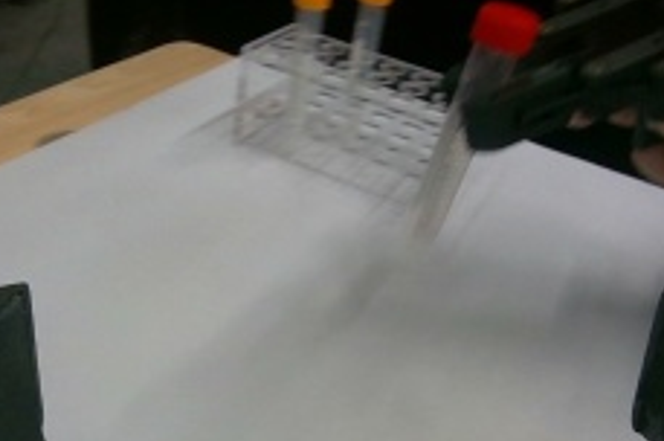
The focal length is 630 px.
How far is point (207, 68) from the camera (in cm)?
62.6
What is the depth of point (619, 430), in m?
0.309
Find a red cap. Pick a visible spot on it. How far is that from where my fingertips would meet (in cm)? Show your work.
Where the fingertips would meet: at (331, 330), depth ≈ 11.4 cm
Red cap: at (505, 21), depth ≈ 21.9 cm
Forward = object depth − fingertip depth = 21.9 − 11.4 = 10.5 cm
Right of the fingertips ≈ 7.0 cm
Down from the fingertips ≈ -10.1 cm
Total distance = √(forward² + right² + down²) = √(10.5² + 7.0² + (-10.1)²) = 16.2 cm
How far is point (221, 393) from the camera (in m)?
0.295
